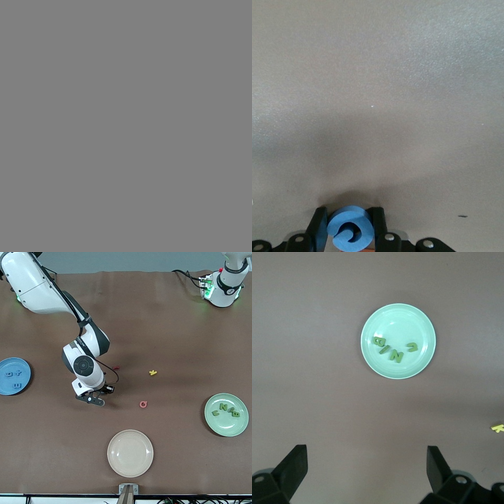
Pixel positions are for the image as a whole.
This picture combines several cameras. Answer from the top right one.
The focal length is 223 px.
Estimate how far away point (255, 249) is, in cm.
10.5
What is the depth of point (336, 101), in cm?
14.2
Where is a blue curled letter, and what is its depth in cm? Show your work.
Pixel: (350, 230)
Edges: (342, 208), (359, 251)
Size in pixels = √((359 − 342)² + (251 − 208)²) = 46 px
True size ≈ 3.3 cm
Depth = focal length × true size ÷ size in pixels = 223 × 3.3 ÷ 46 = 16.0 cm
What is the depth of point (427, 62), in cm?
13.5
